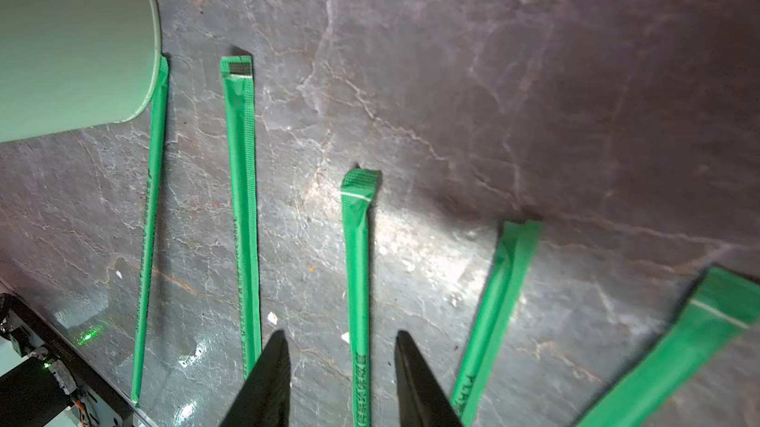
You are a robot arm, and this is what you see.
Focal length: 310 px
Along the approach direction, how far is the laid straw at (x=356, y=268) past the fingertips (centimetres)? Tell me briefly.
The along-axis distance from the fingertips to the laid straw at (x=356, y=268) works out to 4.2cm.
